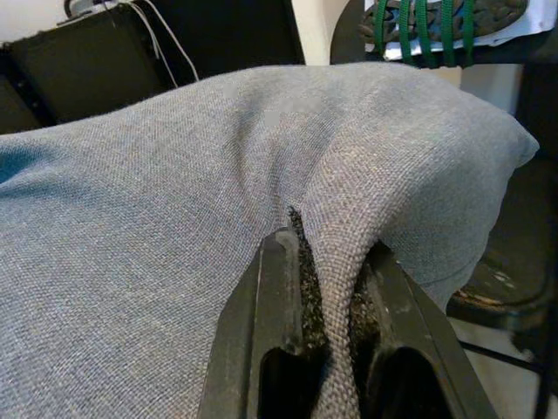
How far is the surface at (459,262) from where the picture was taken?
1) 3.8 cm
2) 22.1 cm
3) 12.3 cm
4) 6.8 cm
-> 3
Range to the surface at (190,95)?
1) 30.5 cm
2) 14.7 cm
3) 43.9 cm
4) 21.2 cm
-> 2
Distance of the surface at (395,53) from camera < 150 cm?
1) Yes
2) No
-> 1
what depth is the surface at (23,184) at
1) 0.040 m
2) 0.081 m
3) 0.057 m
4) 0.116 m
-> 4
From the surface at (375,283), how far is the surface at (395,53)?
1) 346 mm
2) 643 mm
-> 2
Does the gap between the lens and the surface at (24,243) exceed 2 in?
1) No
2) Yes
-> 2
